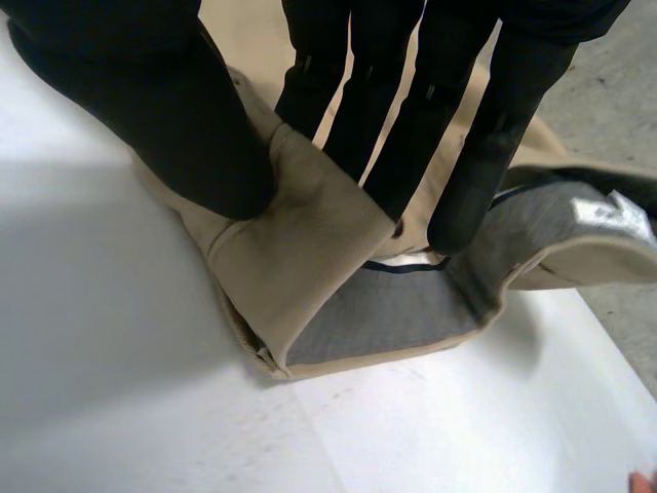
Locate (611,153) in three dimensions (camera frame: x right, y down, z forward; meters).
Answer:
(0.370, -0.116, 0.518)

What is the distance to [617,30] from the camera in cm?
49.7

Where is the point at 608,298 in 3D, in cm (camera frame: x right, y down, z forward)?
(38.0, 7.4, 53.8)

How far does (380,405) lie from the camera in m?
0.154

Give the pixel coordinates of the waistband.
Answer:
[380, 307]

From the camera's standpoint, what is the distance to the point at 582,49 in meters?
0.520

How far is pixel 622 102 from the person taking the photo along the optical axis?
0.503 metres

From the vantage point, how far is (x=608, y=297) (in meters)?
0.538

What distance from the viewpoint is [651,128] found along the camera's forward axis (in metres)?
0.491

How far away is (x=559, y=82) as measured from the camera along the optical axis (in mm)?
539

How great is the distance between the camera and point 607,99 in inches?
20.16
